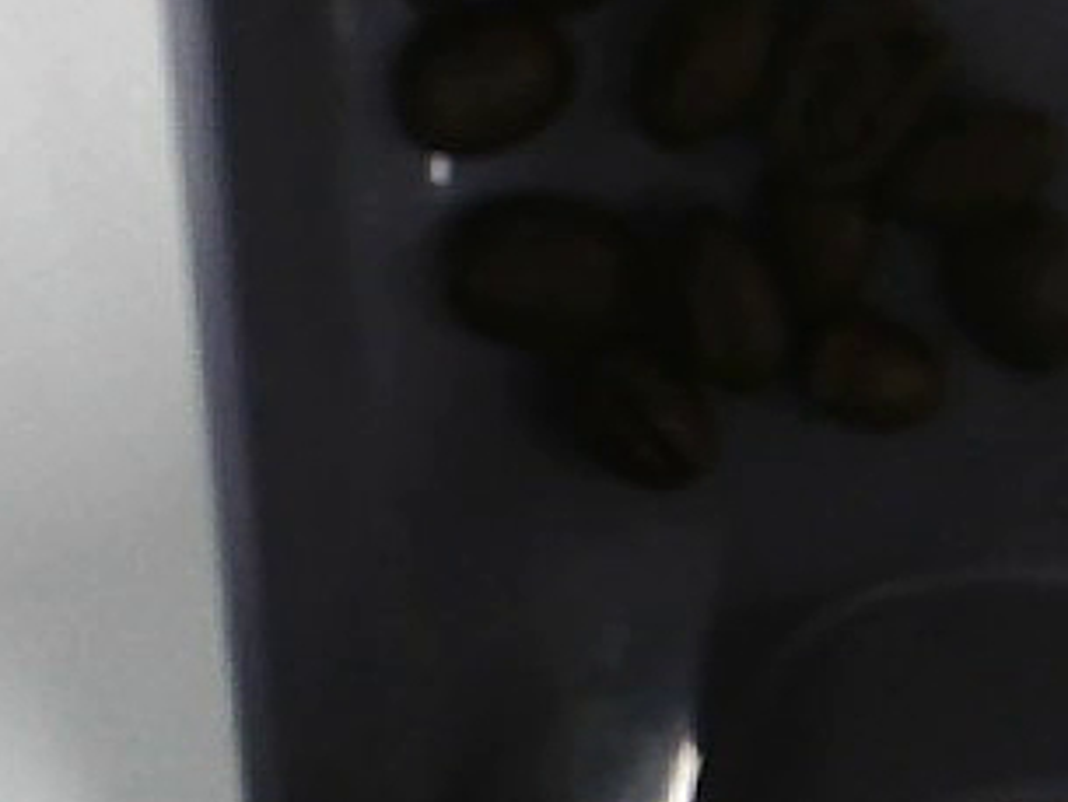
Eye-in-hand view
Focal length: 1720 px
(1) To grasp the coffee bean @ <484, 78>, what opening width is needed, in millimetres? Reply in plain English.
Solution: The coffee bean @ <484, 78> is roughly 11 millimetres across.
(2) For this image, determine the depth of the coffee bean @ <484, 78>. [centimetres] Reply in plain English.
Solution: The coffee bean @ <484, 78> lies at roughly 10.4 centimetres from the camera.
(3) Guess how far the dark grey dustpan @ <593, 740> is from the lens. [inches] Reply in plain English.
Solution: The dark grey dustpan @ <593, 740> is at a depth of 4.8 inches.
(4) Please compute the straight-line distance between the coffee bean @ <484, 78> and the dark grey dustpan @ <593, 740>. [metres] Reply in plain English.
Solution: The 3D distance between the coffee bean @ <484, 78> and the dark grey dustpan @ <593, 740> comes to 0.046 metres.
